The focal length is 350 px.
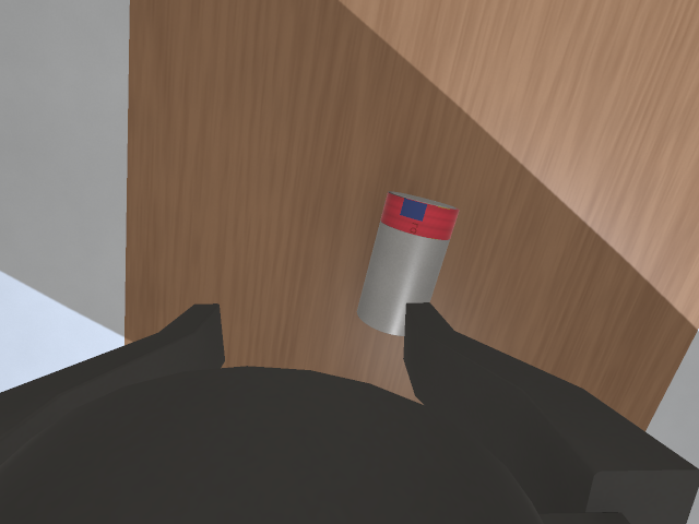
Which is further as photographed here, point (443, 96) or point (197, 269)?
point (197, 269)

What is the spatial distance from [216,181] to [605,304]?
214mm

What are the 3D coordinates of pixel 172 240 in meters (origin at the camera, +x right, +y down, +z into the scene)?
(-0.092, -0.011, 0.183)

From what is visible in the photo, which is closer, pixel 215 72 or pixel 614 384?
pixel 215 72

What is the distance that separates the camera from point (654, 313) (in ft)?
0.629

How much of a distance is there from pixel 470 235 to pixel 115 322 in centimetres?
19.9

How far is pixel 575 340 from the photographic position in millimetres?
197

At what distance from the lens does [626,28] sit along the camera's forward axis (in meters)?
0.155

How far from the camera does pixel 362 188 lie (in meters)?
0.175

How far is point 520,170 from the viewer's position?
0.564ft

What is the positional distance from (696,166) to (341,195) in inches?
6.77

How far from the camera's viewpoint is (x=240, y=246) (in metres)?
0.184

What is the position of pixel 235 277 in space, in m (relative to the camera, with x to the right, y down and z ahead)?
(-0.061, 0.008, 0.189)

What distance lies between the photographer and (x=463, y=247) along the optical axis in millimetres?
183

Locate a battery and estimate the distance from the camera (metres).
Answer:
[404,259], 0.151 metres

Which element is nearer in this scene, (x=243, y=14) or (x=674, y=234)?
(x=243, y=14)

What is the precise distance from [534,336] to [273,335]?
0.478ft

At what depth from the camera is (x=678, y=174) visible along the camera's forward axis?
0.562 feet
